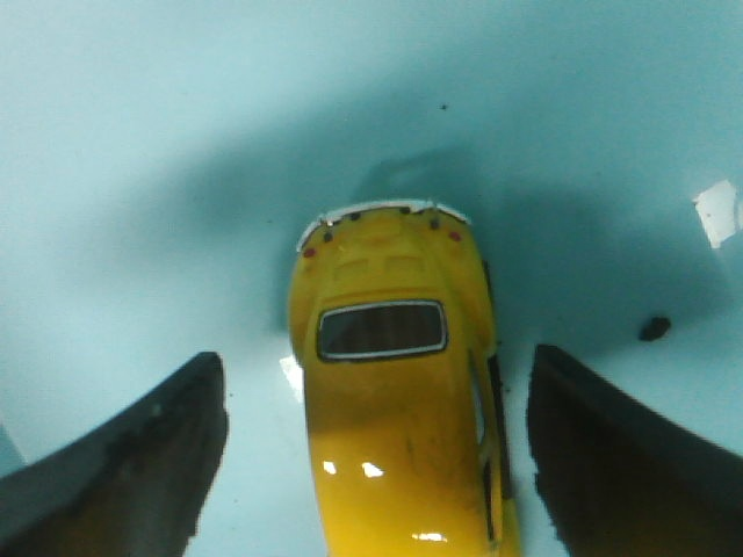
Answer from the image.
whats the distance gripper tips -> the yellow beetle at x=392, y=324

2.2 cm.

